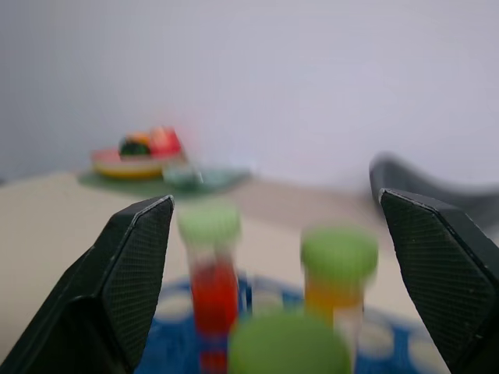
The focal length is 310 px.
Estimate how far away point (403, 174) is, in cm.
46.7
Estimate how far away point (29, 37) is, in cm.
88.9
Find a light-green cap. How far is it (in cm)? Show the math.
Location: (338, 255)
Edges: (301, 255), (377, 255)
Size in the image = 377 − 301 = 76 px
Physical size ≈ 3.1 cm
Distance from the camera = focal length × physical size / size in the image = 310 × 3.1 / 76 = 12.6 cm
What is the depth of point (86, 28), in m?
0.797
